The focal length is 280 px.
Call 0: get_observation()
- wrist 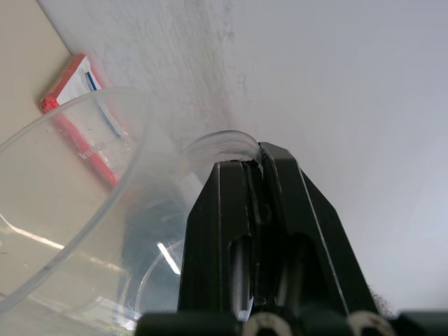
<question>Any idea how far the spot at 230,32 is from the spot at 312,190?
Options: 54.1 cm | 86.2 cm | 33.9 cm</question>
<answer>54.1 cm</answer>
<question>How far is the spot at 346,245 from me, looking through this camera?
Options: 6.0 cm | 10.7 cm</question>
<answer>6.0 cm</answer>
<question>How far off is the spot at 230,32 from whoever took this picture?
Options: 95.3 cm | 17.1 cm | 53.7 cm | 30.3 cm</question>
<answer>53.7 cm</answer>
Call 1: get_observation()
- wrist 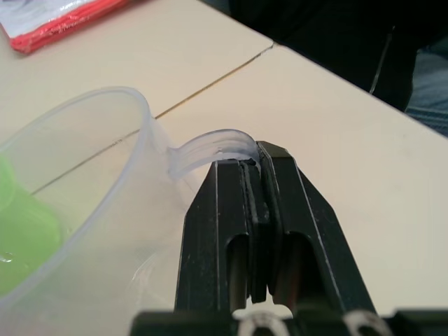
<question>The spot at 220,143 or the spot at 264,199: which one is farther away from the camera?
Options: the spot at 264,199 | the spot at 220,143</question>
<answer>the spot at 220,143</answer>
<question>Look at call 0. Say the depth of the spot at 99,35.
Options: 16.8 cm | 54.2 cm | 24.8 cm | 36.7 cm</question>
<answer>54.2 cm</answer>
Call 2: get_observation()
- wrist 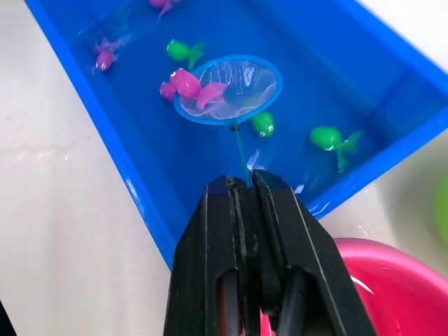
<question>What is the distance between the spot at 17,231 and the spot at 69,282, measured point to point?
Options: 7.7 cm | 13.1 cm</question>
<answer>7.7 cm</answer>
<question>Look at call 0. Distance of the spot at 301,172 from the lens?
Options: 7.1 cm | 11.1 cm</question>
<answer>7.1 cm</answer>
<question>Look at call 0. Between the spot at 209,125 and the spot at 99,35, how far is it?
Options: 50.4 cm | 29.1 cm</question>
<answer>29.1 cm</answer>
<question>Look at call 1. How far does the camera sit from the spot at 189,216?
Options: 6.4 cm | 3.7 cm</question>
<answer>6.4 cm</answer>
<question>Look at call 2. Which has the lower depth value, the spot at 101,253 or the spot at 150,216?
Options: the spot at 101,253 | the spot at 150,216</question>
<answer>the spot at 150,216</answer>
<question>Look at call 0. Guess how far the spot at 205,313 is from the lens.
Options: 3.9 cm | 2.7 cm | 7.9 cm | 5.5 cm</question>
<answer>5.5 cm</answer>
